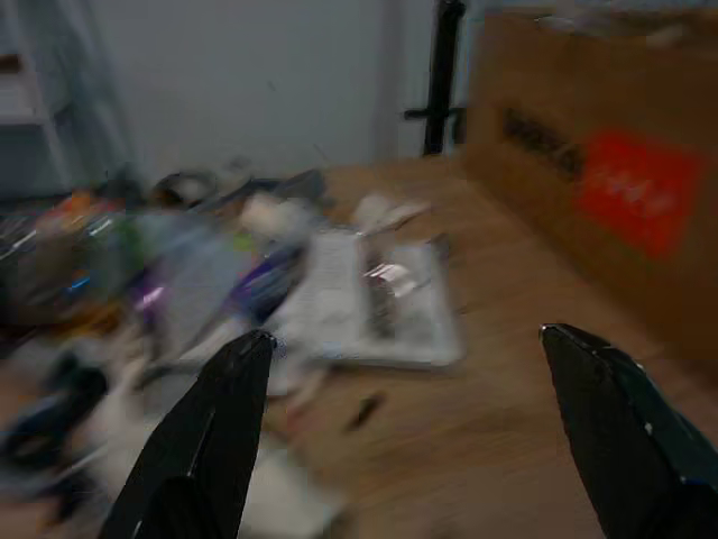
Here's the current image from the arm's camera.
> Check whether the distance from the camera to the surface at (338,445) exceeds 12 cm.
Yep
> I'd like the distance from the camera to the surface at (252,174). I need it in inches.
18.8 in
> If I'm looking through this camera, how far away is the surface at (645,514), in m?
0.068 m
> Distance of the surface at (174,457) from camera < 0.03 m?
Nope
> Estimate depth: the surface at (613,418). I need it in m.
0.077 m
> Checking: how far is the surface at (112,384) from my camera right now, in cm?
26.5 cm
